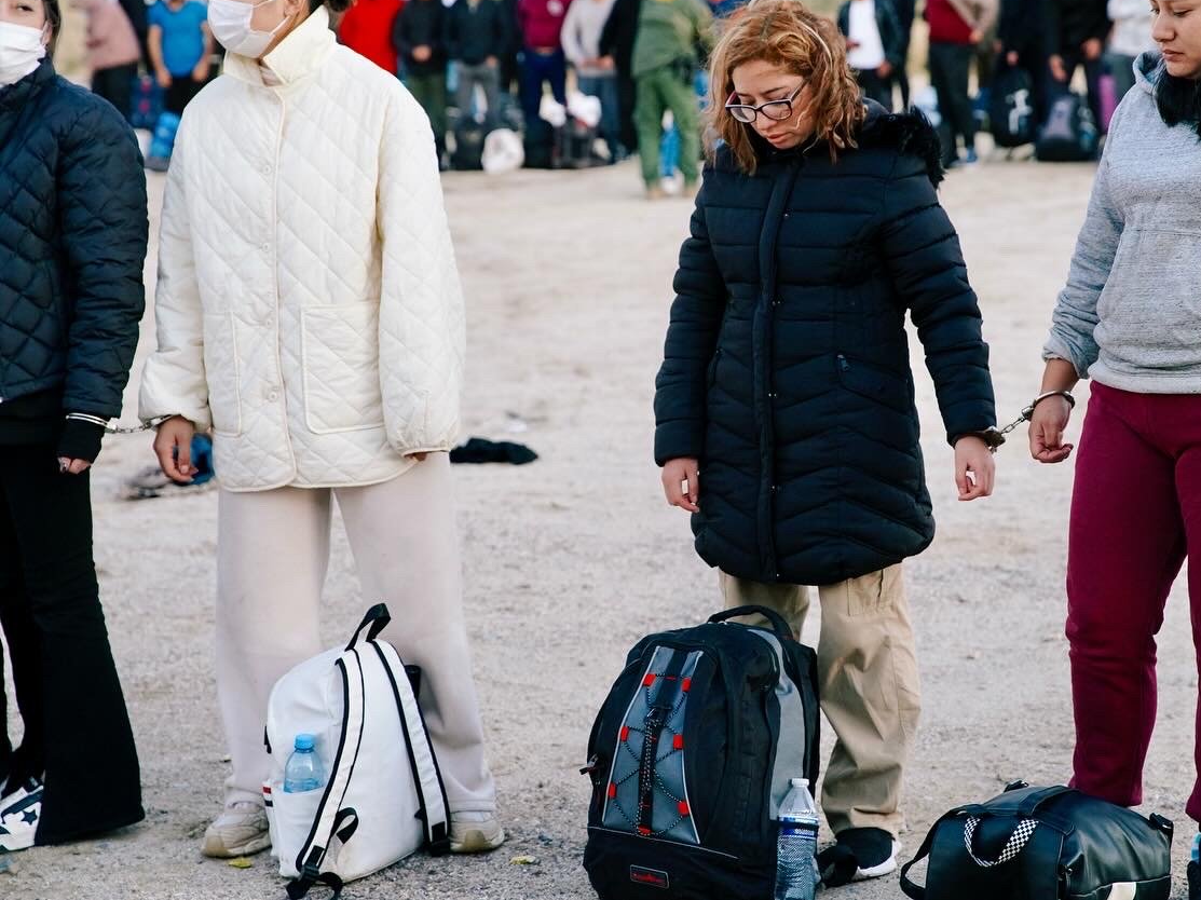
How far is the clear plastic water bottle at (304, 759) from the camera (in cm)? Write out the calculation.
Edges: (304, 732), (304, 792)
Real span ≈ 13.3 cm
Span in pixels = 792 - 732 = 60 px
Focal length ≈ 1850 px
Distance from the camera = focal length × real span / span in pixels = 1850 × 13.3 / 60 = 410.1 cm
